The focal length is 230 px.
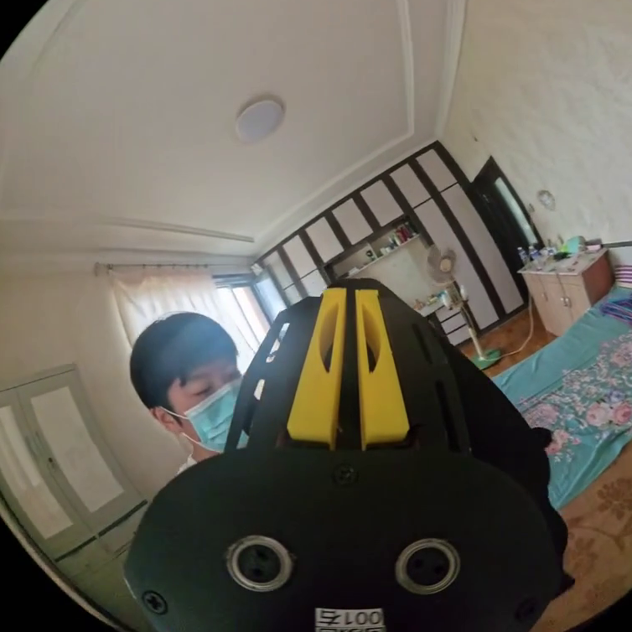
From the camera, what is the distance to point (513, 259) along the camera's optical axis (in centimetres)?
256.8

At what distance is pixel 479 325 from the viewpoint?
2962 mm

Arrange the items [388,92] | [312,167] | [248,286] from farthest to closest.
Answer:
1. [248,286]
2. [312,167]
3. [388,92]

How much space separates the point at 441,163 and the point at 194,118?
332.2 centimetres

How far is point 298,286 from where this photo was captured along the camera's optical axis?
3.966m

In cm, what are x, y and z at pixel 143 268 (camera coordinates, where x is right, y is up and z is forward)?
(-200.5, 48.3, 230.1)

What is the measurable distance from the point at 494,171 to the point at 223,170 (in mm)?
3036

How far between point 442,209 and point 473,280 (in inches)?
45.32

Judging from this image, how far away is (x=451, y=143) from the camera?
2.408m

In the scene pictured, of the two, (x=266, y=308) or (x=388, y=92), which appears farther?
(x=266, y=308)

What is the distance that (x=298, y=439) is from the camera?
2.49 inches

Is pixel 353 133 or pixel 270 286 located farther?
pixel 270 286

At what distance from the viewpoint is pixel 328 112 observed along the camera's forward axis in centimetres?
162.4

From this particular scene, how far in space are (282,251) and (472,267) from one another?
3.086 m

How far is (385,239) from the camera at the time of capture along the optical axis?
140.85 inches

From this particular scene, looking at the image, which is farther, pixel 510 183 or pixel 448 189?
pixel 448 189

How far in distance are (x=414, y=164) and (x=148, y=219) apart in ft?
11.673

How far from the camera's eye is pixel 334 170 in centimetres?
267.0

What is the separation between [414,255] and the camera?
3.477 m

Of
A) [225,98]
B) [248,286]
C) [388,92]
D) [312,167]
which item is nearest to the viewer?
[225,98]

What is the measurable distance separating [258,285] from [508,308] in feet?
13.737

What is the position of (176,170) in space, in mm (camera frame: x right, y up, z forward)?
(-1158, 1111, 1485)

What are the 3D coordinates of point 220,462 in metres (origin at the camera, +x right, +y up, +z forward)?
(-0.025, -0.037, 0.052)
